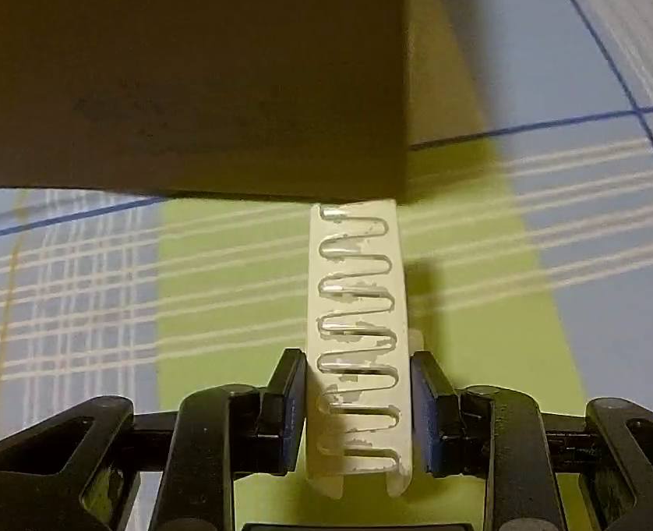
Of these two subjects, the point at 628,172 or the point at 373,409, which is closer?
the point at 373,409

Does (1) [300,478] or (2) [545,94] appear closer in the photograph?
(1) [300,478]

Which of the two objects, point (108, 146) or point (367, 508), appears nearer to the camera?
point (367, 508)

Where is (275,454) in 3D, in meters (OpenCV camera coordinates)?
(-0.009, 0.032, 0.095)

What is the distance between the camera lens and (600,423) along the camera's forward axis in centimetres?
7.9

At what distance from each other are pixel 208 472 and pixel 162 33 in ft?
0.434

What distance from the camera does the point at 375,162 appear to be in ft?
0.668

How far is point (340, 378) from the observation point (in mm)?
125

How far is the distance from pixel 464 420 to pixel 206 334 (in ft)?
0.427

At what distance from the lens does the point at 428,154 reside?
0.234 m

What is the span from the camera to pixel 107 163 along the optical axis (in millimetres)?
224

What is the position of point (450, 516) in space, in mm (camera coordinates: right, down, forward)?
(37, 77, 162)

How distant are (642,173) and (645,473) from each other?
0.621ft

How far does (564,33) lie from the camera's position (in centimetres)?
25.9

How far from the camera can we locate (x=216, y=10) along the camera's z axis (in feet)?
0.485

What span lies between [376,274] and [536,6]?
0.216 meters

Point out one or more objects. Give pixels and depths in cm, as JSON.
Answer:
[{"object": "white plastic rack", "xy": [358, 324], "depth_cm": 13.1}]

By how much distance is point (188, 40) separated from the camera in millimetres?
160
